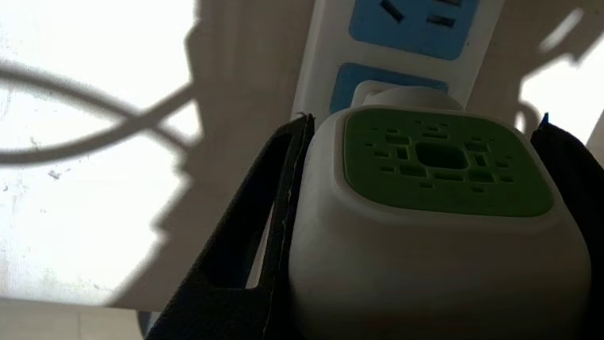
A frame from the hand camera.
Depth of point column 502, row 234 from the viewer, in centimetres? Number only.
7
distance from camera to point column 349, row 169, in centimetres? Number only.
8
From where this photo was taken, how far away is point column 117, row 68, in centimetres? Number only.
19
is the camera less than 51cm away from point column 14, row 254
Yes
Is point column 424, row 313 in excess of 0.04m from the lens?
Yes
